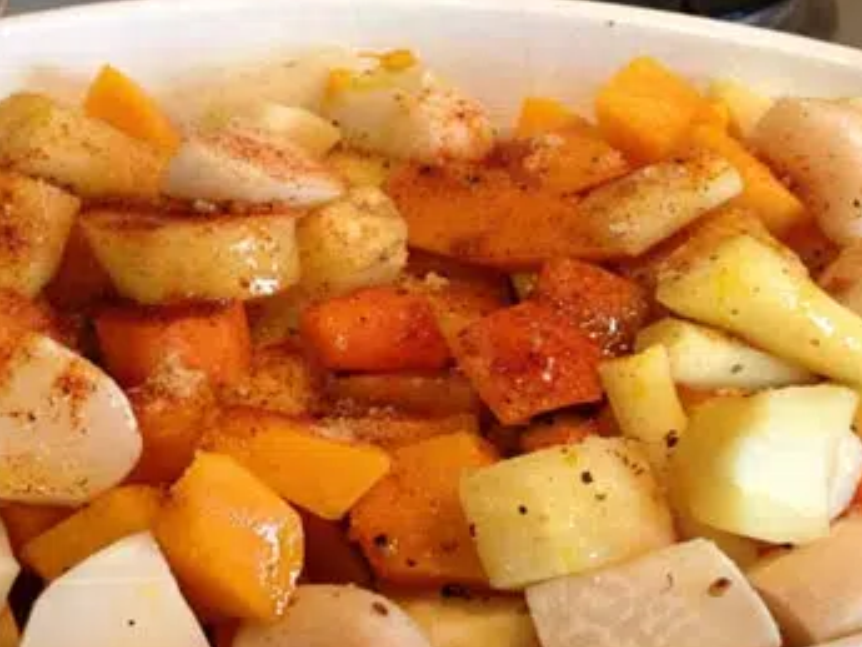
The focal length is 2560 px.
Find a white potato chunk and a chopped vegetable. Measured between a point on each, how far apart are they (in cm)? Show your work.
White potato chunk: at (650, 620), depth ≈ 45.8 cm
Chopped vegetable: at (298, 458), depth ≈ 48.4 cm
Offset in the image plane ≈ 7.0 cm
Depth offset = 48.4 - 45.8 = 2.6 cm
Straight-line distance = √(offset in the image plane² + depth offset²) = √(7.0² + 2.6²) = 7.5 cm
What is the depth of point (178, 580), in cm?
46.8
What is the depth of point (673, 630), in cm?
45.6
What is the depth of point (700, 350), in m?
0.506
